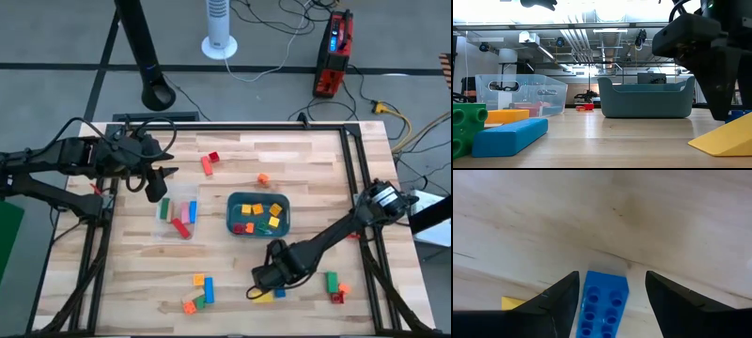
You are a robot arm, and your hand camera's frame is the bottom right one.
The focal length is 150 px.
the blue studded block at (603, 303) distance to camera ... 107 mm
the yellow block at (513, 303) sideways distance from gripper ... left 89 mm
pre-approach TCP alignment for the blue studded block at (603, 303) ... left 9 mm / down 15 mm
forward gap from the fingertips along the tool axis to the yellow block at (513, 303) ... 13 mm
